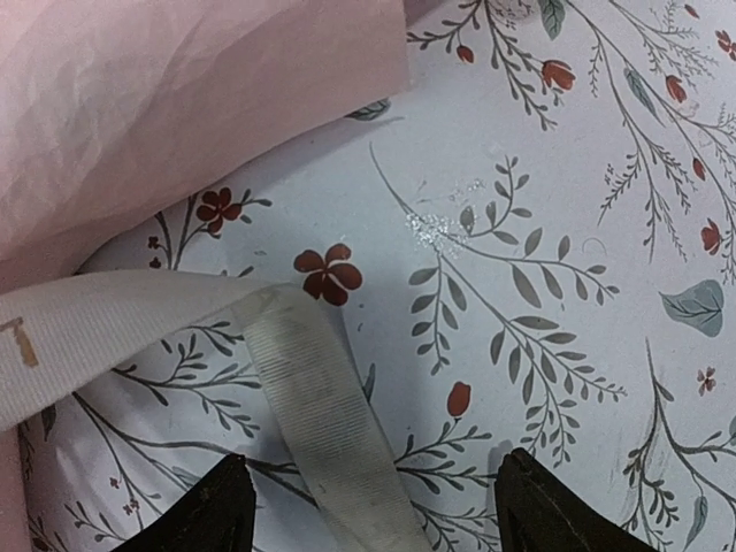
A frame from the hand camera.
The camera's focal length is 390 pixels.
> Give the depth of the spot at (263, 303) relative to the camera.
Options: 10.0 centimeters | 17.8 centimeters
10.0 centimeters
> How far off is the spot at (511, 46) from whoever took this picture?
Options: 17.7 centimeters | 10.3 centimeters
10.3 centimeters
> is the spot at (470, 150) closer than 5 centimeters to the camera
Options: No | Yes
No
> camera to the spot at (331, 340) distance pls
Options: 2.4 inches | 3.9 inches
3.9 inches
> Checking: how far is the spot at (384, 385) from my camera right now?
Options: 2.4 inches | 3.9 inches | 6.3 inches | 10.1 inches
3.9 inches
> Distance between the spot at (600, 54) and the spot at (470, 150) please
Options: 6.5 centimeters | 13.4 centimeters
6.5 centimeters
